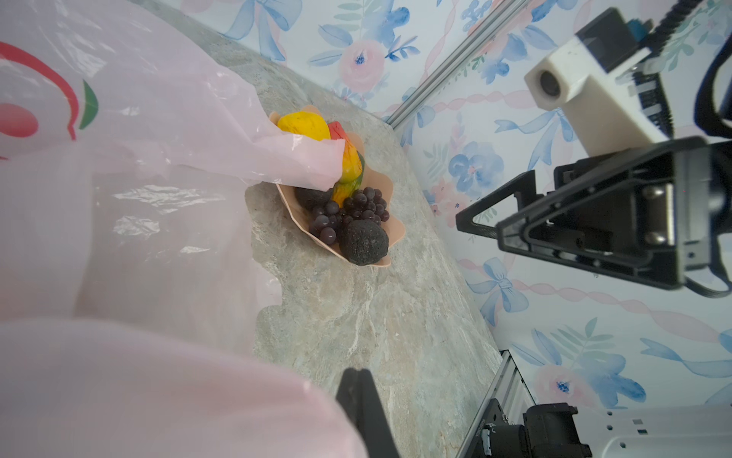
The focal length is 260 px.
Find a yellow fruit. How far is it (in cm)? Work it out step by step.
Pixel: (303, 123)
Edges: (282, 117), (329, 130)
Apparent size = √((329 − 282)² + (130 − 117)²) = 49 px
Physical size ≈ 6.0 cm
Depth = focal length × physical size ÷ apparent size = 260 × 6.0 ÷ 49 = 31.8 cm
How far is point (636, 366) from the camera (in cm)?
54.4
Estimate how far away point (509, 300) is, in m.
0.693
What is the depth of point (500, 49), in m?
0.679
